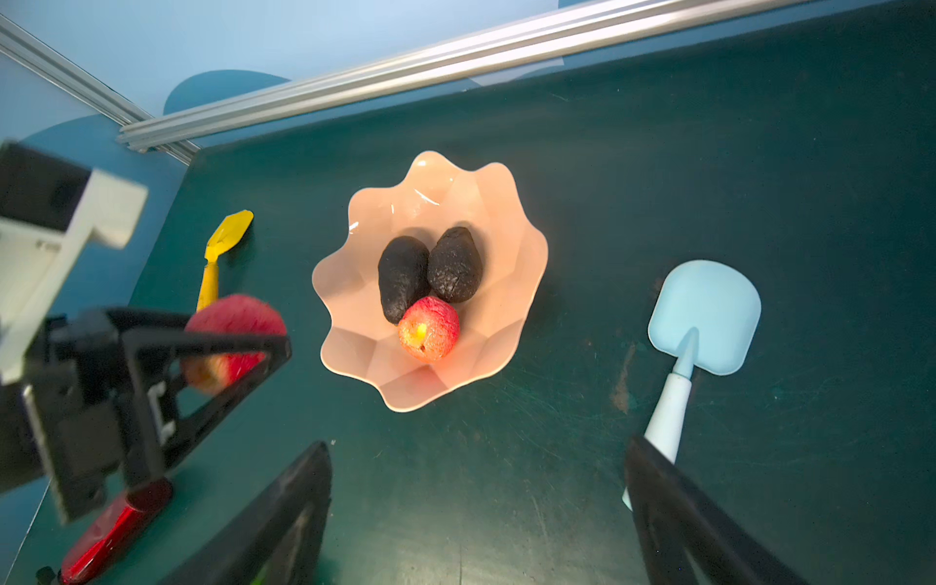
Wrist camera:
If the length of the bowl seen at (443, 196) is found by multiplying the length of the avocado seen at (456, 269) by some factor, would a factor bigger than 1 be wrong?
1. yes
2. no
2
If your backpack had only a little room left, which would be easier to squeeze in: the avocado or the bowl seen at (443, 196)?
1. the bowl
2. the avocado
2
